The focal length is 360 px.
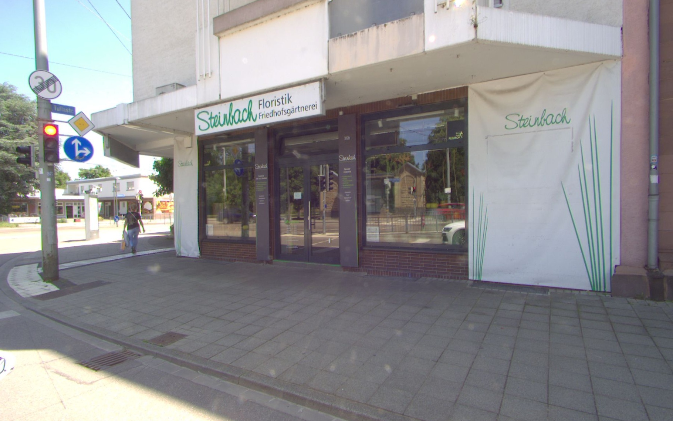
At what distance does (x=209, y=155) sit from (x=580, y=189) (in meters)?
8.39

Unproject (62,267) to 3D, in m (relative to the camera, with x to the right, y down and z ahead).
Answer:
(-7.35, 1.47, 9.69)

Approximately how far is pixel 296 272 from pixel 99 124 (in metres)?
6.12

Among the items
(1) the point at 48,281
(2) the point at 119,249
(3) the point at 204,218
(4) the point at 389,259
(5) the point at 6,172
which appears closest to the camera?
(4) the point at 389,259

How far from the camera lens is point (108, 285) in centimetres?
723

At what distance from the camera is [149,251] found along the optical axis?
1197 cm

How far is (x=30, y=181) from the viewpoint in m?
53.9

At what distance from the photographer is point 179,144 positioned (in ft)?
33.6

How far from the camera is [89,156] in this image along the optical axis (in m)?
8.49

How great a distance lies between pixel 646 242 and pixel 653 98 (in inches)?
74.7

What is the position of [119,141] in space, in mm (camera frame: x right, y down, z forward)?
(-6329, -1940, 10598)

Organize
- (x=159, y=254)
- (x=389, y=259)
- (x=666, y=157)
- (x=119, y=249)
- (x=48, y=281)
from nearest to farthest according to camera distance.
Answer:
(x=666, y=157) < (x=389, y=259) < (x=48, y=281) < (x=159, y=254) < (x=119, y=249)

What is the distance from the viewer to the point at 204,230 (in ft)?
32.6

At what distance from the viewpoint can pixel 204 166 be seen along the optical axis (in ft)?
32.2

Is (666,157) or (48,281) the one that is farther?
(48,281)

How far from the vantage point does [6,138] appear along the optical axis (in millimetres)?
45931

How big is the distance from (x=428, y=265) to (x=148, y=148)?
9.06 m

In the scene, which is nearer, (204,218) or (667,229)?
(667,229)

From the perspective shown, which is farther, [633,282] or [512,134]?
[512,134]

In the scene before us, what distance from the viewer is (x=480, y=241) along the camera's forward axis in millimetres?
6208

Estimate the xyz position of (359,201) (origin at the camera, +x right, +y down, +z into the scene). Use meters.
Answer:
(0.47, -0.19, 7.35)

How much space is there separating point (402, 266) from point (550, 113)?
3.47 m

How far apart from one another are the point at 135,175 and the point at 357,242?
60543 mm
